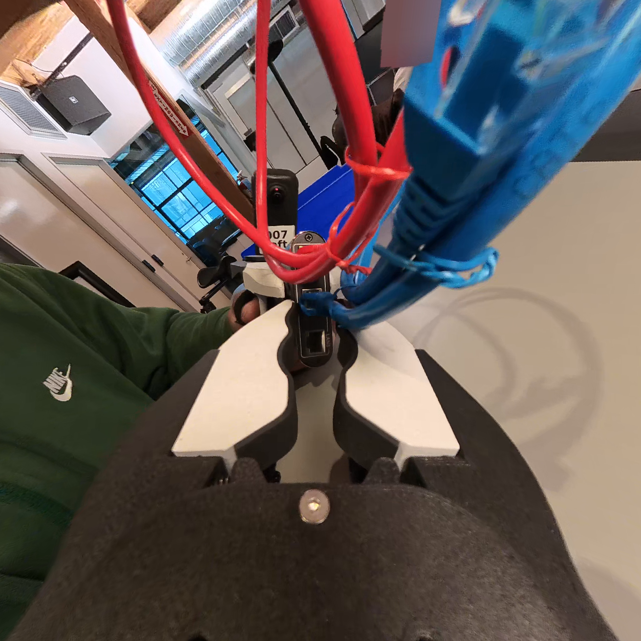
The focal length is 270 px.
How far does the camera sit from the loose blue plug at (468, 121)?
about 0.04 m
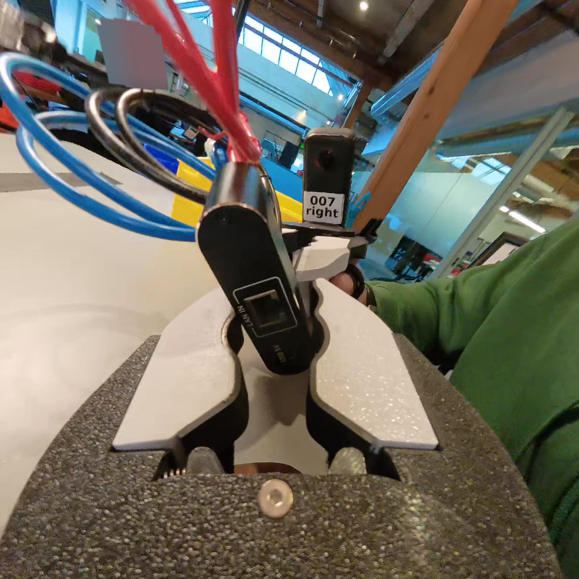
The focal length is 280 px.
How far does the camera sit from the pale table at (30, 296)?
about 0.21 m
